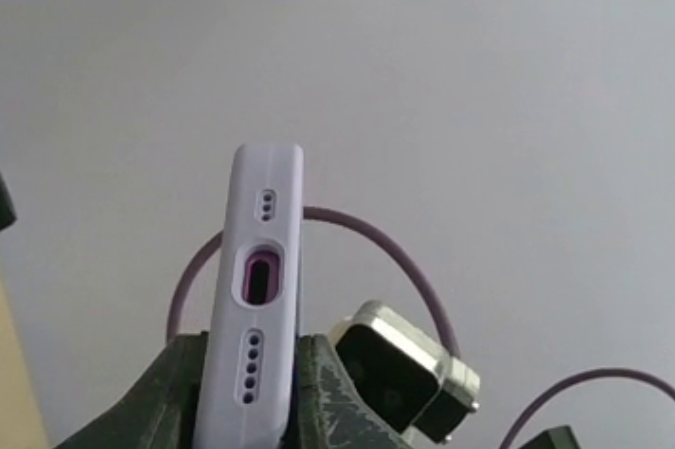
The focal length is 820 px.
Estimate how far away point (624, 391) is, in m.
0.846
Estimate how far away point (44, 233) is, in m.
0.832
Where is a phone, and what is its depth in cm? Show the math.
Location: (241, 410)
Edge pixels: (202, 390), (291, 395)
Span in the image = √((291 − 202)² + (395 − 390)²) = 89 px
Physical span ≈ 1.2 cm
Distance = focal length × physical span / span in the image = 820 × 1.2 / 89 = 11.1 cm
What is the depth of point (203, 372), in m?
0.110
